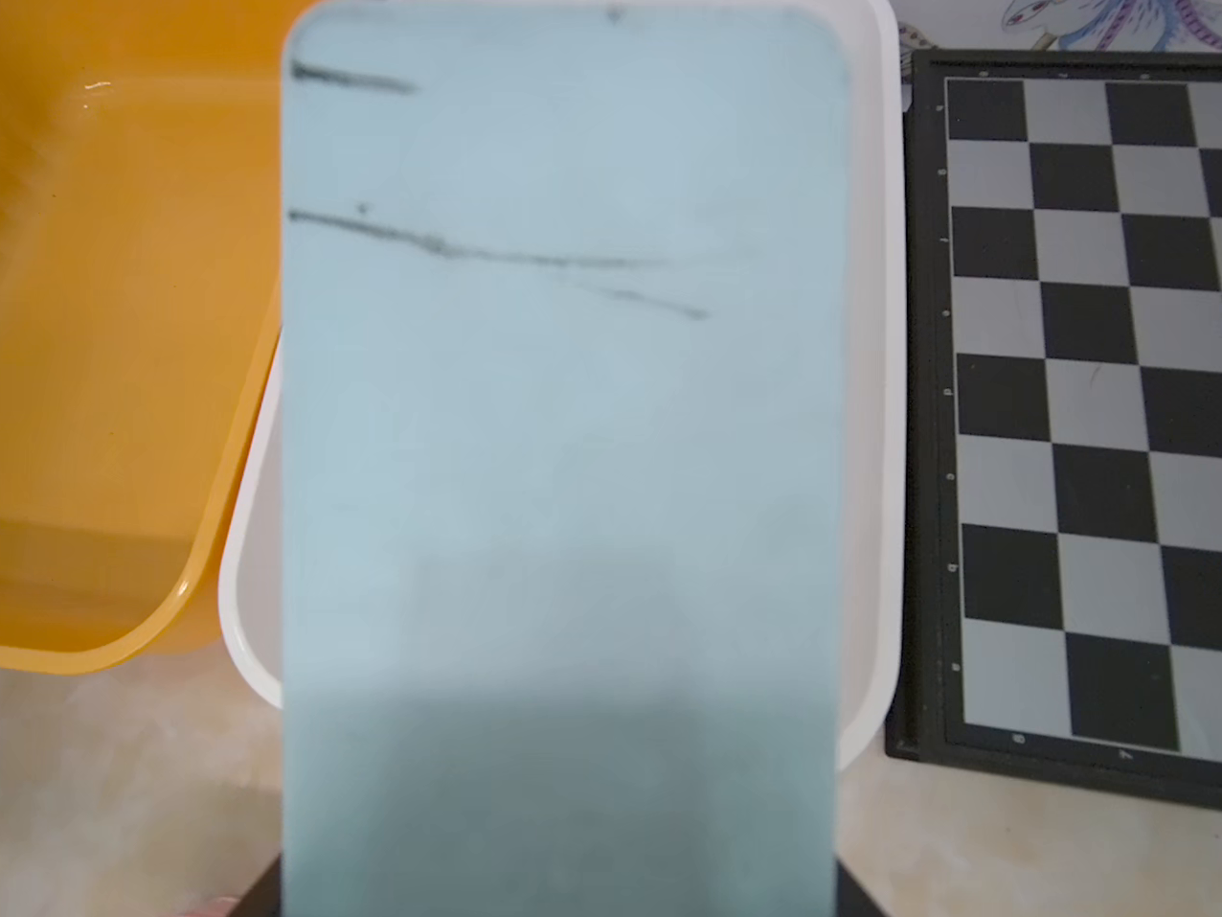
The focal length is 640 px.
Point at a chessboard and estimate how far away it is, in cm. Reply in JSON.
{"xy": [1148, 636], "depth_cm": 24.1}
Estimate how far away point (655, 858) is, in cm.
6.7
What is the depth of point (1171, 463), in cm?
25.7
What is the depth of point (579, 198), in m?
0.070
